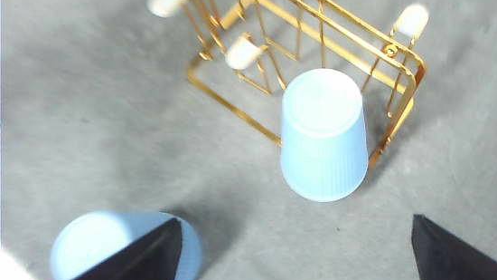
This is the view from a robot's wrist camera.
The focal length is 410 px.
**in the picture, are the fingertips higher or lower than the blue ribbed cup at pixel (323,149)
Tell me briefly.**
In the picture, the fingertips appear lower than the blue ribbed cup at pixel (323,149).

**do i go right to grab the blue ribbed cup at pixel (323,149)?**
Yep.

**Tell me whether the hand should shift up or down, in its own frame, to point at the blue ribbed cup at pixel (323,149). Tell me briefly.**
It's down.

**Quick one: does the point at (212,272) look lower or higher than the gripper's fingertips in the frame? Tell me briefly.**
In the frame, the point at (212,272) appears lower than the gripper's fingertips.

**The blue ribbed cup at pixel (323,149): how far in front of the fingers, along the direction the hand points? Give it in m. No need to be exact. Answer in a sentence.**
Counting only the direction the gripper points, the blue ribbed cup at pixel (323,149) is ahead of the jaw tips by 0.16 metres.

